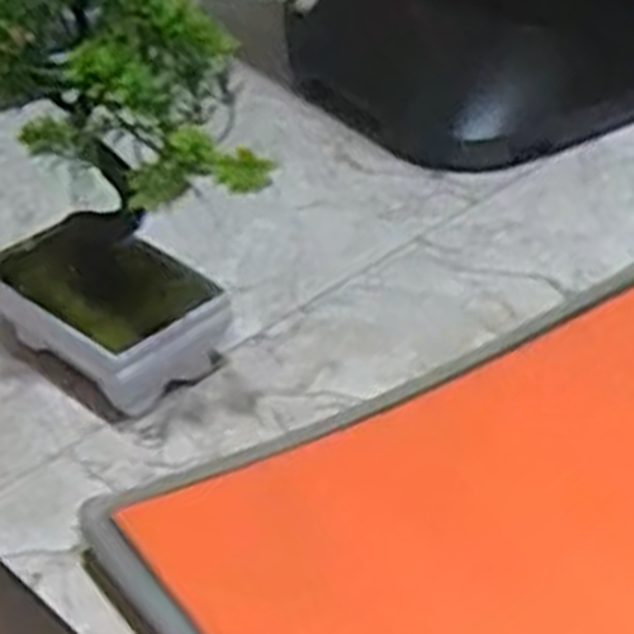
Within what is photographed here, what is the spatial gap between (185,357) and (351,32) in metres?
0.294

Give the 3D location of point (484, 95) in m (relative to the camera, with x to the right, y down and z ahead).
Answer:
(0.094, -0.123, 0.662)

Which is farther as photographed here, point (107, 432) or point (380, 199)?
point (380, 199)

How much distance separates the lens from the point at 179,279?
1.670 ft

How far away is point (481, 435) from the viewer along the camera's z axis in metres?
0.478

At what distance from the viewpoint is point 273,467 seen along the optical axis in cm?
44.5

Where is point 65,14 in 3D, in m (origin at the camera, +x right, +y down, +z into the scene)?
(-0.090, -0.107, 0.421)

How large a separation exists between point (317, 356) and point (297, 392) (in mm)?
29

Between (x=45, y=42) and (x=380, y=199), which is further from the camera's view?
(x=380, y=199)

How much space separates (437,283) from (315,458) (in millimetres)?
159

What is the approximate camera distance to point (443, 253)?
1.993ft

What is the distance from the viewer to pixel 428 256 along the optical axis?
23.77 inches

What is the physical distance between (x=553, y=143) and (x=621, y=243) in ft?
0.307

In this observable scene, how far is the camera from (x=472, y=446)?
18.64 inches

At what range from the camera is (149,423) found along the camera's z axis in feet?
1.645

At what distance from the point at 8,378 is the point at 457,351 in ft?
0.674

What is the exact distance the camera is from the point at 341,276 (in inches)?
23.18

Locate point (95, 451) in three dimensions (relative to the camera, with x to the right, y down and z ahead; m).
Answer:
(-0.093, 0.057, 0.485)

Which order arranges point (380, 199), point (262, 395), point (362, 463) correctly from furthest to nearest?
point (380, 199) → point (262, 395) → point (362, 463)

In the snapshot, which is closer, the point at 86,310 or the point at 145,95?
the point at 145,95

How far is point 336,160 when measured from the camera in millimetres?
680

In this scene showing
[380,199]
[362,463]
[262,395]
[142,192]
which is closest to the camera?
[142,192]

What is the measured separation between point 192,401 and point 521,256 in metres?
0.197
